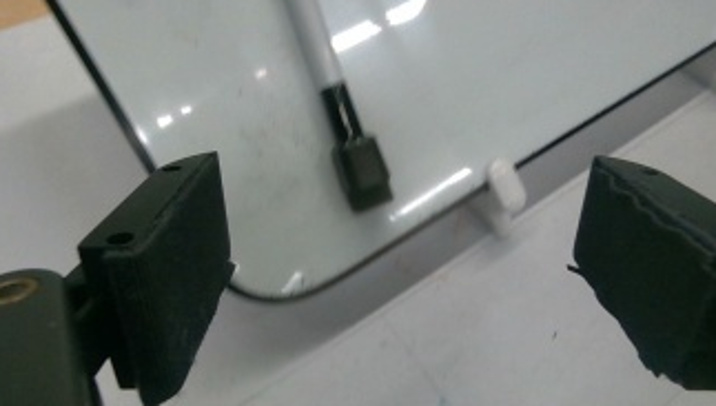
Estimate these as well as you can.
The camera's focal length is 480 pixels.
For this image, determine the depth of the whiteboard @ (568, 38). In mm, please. 214 mm.
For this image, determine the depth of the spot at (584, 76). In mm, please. 217 mm.
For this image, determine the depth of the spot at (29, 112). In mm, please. 278 mm.
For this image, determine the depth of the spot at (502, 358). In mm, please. 189 mm.
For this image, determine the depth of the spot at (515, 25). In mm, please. 204 mm.
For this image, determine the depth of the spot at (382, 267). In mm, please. 214 mm.
